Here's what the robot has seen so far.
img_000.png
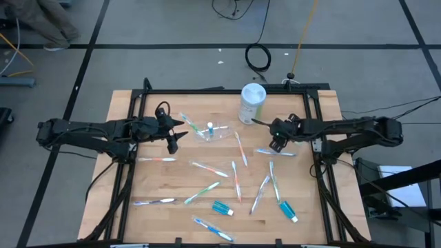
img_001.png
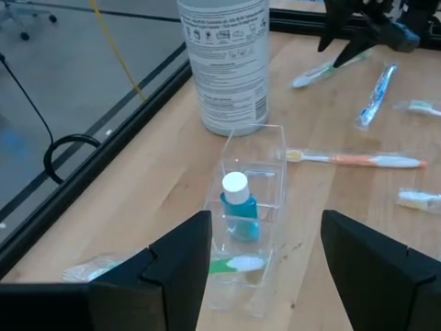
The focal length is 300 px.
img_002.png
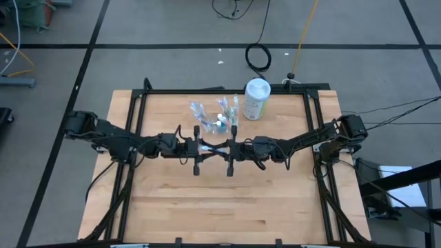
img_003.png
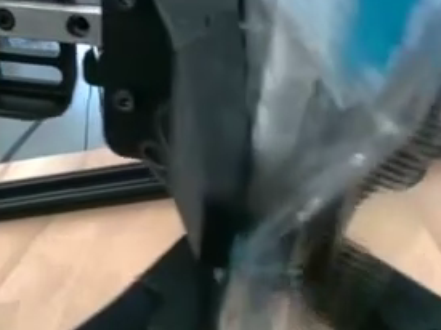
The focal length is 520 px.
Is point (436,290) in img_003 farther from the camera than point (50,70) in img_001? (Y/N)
N

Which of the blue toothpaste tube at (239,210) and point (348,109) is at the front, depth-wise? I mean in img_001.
blue toothpaste tube at (239,210)

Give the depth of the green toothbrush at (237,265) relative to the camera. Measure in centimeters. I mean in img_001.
25.3

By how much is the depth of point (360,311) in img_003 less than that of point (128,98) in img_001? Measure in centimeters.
201.7

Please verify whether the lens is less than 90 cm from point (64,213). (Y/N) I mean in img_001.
Y

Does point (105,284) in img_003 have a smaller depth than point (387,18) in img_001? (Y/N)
N

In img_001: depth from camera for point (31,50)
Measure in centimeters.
276.8

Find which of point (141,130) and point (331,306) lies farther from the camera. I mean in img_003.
point (141,130)

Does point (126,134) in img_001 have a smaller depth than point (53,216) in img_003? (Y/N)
Y

